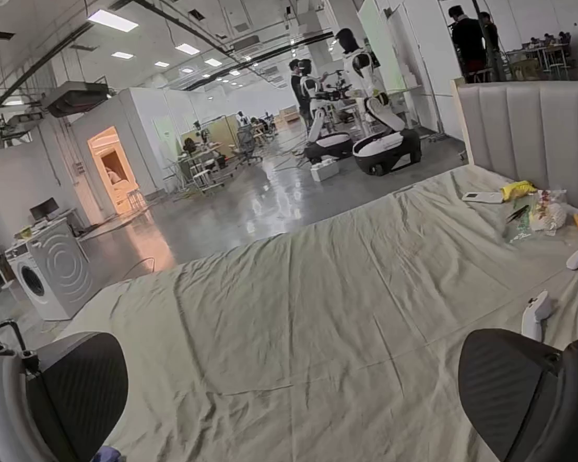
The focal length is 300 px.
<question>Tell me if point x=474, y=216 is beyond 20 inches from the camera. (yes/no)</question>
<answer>yes</answer>
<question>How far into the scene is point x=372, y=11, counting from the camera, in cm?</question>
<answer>~328.6 centimetres</answer>
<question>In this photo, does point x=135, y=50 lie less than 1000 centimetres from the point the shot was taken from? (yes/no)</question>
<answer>yes</answer>
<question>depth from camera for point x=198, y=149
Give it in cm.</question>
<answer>~657.2 centimetres</answer>
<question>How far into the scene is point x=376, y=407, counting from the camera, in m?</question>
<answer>~0.444 metres</answer>
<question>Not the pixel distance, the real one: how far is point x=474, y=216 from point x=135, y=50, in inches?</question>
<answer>~348.8 inches</answer>
